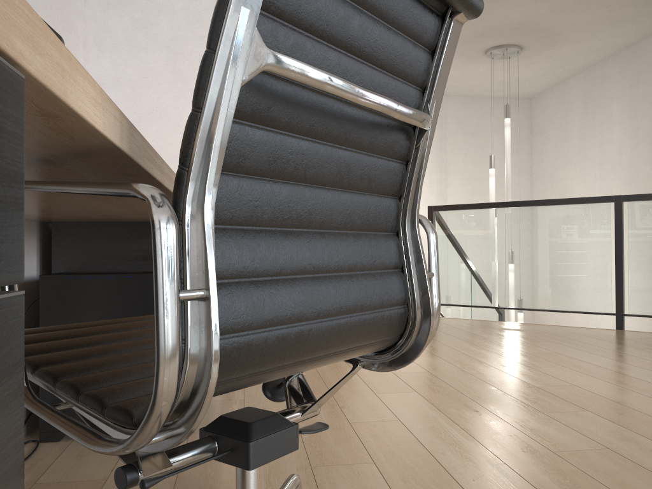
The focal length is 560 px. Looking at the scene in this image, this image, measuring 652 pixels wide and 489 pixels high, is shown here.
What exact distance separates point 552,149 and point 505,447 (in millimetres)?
6346

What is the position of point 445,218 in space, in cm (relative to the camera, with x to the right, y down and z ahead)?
(107, -23, 506)

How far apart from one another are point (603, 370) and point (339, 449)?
1708 millimetres

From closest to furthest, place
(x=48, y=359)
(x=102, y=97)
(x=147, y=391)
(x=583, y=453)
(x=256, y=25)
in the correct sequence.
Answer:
(x=102, y=97)
(x=256, y=25)
(x=147, y=391)
(x=48, y=359)
(x=583, y=453)

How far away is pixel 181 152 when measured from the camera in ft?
1.84

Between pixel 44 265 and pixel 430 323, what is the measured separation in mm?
1676

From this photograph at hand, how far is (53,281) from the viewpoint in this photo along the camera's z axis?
1.78 m

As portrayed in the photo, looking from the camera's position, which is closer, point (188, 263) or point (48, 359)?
point (188, 263)

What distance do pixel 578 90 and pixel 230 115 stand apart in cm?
711

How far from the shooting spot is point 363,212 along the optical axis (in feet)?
2.75

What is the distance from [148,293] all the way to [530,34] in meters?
5.00

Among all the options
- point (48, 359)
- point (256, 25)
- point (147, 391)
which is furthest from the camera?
point (48, 359)

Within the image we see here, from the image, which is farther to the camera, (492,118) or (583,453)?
(492,118)

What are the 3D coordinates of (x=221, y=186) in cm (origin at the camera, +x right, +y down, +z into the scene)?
(-11, -6, 61)

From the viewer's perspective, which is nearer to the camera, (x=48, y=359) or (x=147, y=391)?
(x=147, y=391)

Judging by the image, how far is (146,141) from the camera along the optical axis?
754 mm

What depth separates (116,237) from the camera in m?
2.03

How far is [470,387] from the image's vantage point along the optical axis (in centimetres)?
246

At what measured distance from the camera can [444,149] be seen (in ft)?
25.0

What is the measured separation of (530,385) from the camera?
2.49m

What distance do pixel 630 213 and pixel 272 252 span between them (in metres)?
4.20

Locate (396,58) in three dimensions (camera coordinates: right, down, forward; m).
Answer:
(0.10, -0.26, 0.80)

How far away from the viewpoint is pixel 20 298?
12.8 inches
